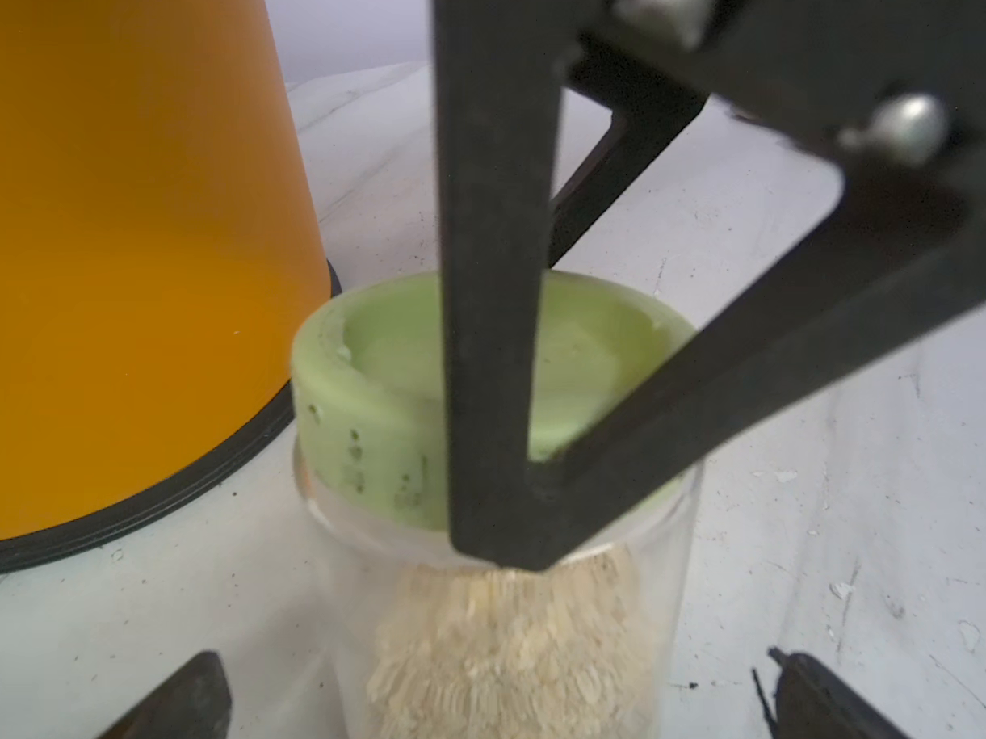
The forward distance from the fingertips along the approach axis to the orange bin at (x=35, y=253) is 7.6 cm.
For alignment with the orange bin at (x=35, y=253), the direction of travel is left.
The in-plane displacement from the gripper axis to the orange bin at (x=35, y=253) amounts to 12.2 cm left and 5.1 cm up.
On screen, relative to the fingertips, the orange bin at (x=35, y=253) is higher.
